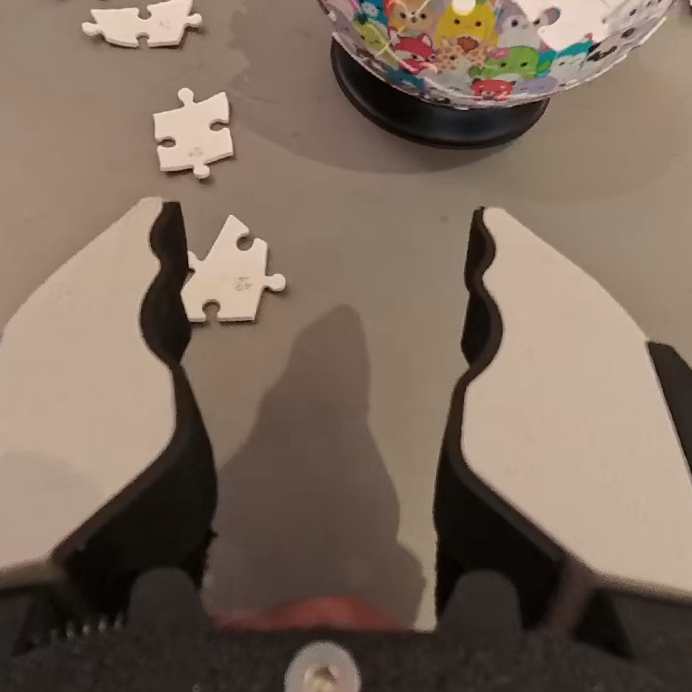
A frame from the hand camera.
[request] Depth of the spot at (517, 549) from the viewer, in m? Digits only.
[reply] 0.071
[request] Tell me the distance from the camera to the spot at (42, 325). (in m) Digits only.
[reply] 0.090
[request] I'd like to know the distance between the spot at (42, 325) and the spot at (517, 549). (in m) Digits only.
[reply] 0.071
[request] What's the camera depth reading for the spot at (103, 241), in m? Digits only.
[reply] 0.107
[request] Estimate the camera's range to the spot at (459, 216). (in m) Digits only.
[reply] 0.214
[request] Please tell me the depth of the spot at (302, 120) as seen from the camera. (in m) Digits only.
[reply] 0.221
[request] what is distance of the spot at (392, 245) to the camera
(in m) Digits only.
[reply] 0.207
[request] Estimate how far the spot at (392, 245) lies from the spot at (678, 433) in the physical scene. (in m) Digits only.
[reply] 0.138
